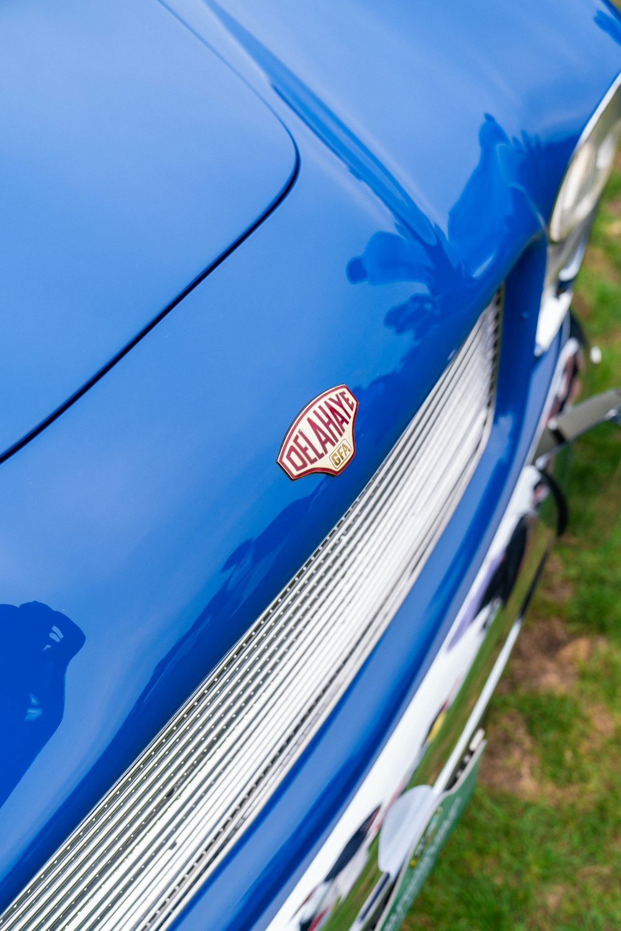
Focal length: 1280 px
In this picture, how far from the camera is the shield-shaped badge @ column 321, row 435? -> It's about 83.4 cm away.
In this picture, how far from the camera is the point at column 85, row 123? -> It's about 88.0 cm away.
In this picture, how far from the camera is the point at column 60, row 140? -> It's about 87.4 cm away.
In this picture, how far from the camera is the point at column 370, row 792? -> It's about 93.4 cm away.
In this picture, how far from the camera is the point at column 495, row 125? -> It's about 97.8 cm away.
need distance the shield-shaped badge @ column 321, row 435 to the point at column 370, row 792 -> Just about 27.9 cm.
